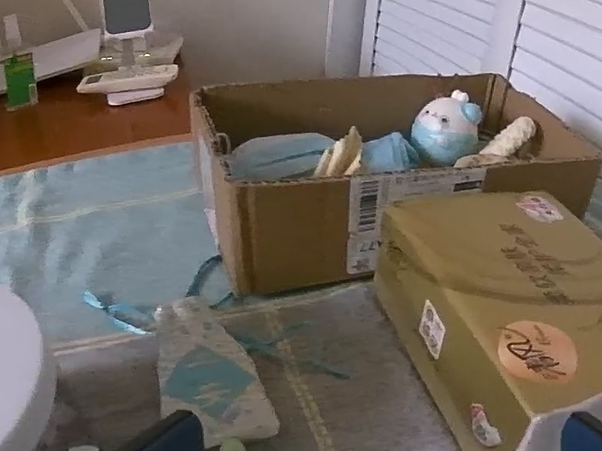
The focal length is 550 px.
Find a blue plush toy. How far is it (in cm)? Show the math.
Pixel: (444, 134)
Edge pixels: (419, 153), (478, 105)
Apparent size = √((478 - 419)² + (153 - 105)²) = 76 px
Actual size ≈ 5.3 cm
Depth = focal length · actual size / apparent size = 550 · 5.3 / 76 = 38.4 cm
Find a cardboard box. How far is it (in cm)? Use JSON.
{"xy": [522, 324], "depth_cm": 19.6}
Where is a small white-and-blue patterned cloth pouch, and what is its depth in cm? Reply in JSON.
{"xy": [205, 371], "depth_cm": 21.3}
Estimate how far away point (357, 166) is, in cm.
29.0
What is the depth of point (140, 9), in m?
0.597
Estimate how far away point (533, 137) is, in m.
0.366
